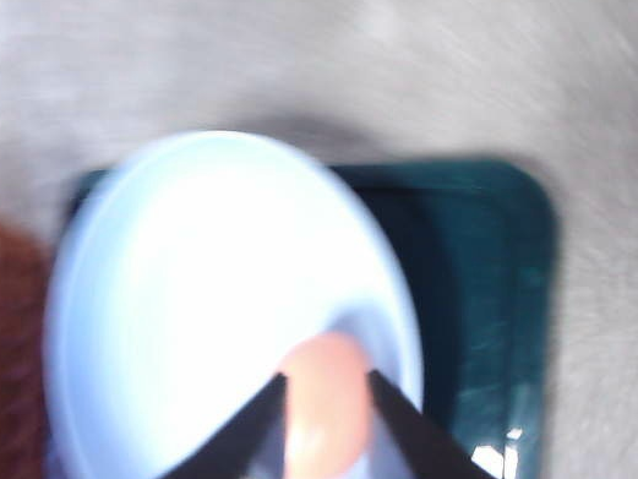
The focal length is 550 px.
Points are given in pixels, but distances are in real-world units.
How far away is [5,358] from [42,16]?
215 mm

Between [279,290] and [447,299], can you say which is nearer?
[447,299]

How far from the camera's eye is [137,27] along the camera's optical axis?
1.028 ft

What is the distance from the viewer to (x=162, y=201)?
0.884 feet

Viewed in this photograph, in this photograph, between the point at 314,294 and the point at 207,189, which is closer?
the point at 314,294

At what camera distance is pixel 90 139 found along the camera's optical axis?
33.1cm

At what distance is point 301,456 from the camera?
7.55 inches

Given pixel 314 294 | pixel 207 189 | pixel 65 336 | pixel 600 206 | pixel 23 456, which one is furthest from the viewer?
pixel 23 456

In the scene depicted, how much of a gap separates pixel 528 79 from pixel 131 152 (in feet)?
0.69

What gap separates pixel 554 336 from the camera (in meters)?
0.19

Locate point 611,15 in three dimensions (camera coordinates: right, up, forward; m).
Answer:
(0.098, 0.075, 0.188)

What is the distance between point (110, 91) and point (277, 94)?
12.0 centimetres

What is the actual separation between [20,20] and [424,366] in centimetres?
34.9

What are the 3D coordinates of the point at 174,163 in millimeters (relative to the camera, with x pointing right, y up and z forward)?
(-66, 35, 255)

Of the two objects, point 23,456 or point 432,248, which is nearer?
point 432,248

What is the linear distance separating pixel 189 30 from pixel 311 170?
133mm

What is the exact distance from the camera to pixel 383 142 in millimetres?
229

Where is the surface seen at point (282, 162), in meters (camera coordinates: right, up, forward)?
(-0.015, 0.031, 0.222)

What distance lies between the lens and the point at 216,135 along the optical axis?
23.5cm

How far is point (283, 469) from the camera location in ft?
0.35

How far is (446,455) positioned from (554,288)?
4.82 inches

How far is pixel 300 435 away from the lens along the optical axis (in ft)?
0.63

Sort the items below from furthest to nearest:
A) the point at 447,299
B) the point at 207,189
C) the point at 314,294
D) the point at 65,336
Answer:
1. the point at 65,336
2. the point at 207,189
3. the point at 314,294
4. the point at 447,299
